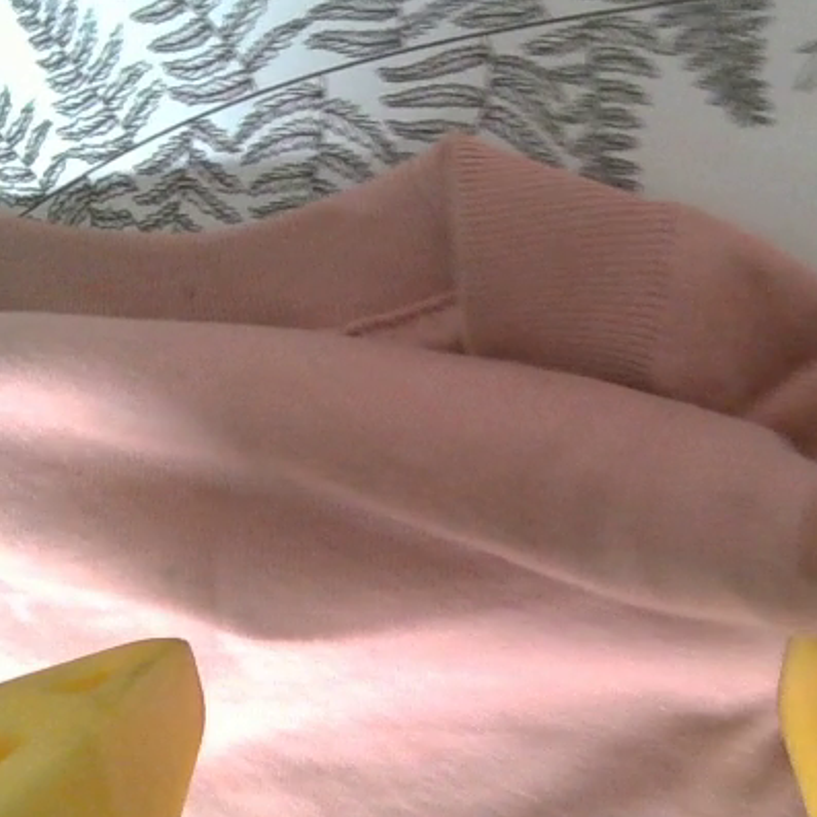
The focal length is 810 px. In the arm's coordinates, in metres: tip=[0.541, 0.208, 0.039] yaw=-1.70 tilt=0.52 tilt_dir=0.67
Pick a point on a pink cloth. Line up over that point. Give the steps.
Pink cloth: pixel (484, 453)
Where the gripper would land: (519, 641)
Gap right in the picture ≈ -0.003 m
Gap up in the picture ≈ 0.025 m
Picture right, in the arm's axes = (cos(yaw), sin(yaw)) = (cos(-1.70), sin(-1.70)) = (-0.129, -0.992)
Picture up, in the arm's axes = (-sin(yaw), cos(yaw)) = (0.992, -0.129)
Move = gap right * picture right + gap up * picture up = -0.003 * (-0.129, -0.992) + 0.025 * (0.992, -0.129) = (0.025, 0.000) m
New position = tip + move = (0.541, 0.208) + (0.025, 0.000) = (0.566, 0.208) m
Distance to move = sqrt(0.025^2 + 0.000^2) = 0.025 m
Lined up to begin with (within 0.02 m)? 0.025 >= 0.02, so no
